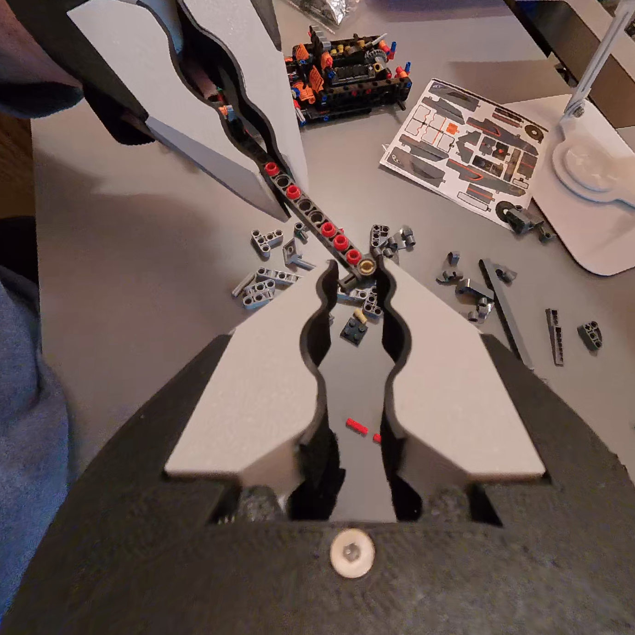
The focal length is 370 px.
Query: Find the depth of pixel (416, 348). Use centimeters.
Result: ~8.8 centimeters
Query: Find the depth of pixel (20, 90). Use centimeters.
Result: ~24.5 centimeters
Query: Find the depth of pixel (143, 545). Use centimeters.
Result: ~5.9 centimeters
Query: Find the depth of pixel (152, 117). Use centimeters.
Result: ~14.5 centimeters
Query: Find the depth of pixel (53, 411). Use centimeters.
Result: ~24.2 centimeters
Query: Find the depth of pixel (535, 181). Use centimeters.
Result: ~35.2 centimeters
